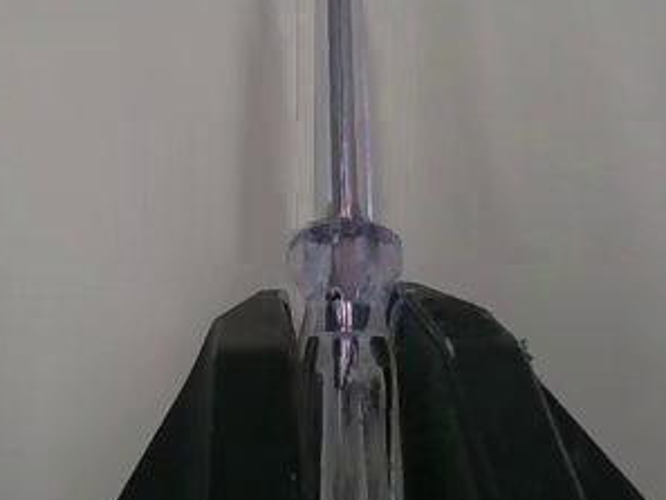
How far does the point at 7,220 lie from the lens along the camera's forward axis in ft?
0.388

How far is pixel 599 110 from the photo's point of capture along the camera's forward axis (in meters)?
0.125

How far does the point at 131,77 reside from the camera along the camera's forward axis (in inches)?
4.95

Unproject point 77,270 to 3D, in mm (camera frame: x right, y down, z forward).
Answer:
(-35, 3, 117)

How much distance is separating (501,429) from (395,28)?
2.92 inches

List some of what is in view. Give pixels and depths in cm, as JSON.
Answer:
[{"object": "thin screwdriver", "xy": [330, 28], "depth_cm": 12.3}]

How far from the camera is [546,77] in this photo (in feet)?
0.415

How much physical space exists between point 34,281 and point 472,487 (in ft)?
0.237

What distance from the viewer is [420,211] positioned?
12.0 cm

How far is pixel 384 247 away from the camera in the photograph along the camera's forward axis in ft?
0.332

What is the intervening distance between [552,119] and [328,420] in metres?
0.057

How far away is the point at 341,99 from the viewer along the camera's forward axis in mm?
118

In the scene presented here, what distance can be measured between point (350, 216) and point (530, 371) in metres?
0.036

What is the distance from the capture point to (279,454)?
67 millimetres

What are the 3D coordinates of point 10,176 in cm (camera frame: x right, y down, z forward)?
(-4.5, -1.0, 12.1)
